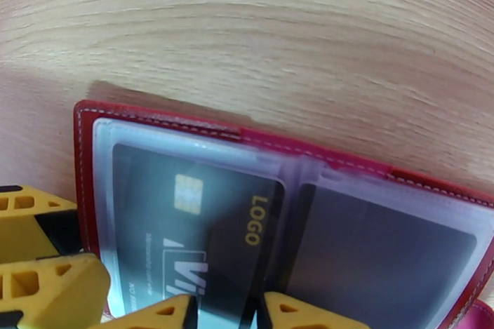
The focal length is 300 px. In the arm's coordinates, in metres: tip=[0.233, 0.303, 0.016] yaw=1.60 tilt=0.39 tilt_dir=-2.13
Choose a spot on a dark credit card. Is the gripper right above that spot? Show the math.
Dark credit card: at (213, 233)
Where the gripper would land: (233, 298)
Gap right in the picture ≈ -0.006 m
Gap up in the picture ≈ 0.025 m
Picture right, in the arm's axes = (cos(yaw), sin(yaw)) = (cos(1.60), sin(1.60)) = (-0.029, 1.000)
Picture up, in the arm's axes = (-sin(yaw), cos(yaw)) = (-1.000, -0.029)
Move = gap right × picture right + gap up × picture up = -0.006 × (-0.029, 1.000) + 0.025 × (-1.000, -0.029) = (-0.025, -0.007) m
New position = tip + move = (0.233, 0.303) + (-0.025, -0.007) = (0.208, 0.296) m
Length of the move = √((-0.025)² + (-0.007)²) = 0.026 m
Lined up (within 0.02 m)? 0.026 ≥ 0.02, so no
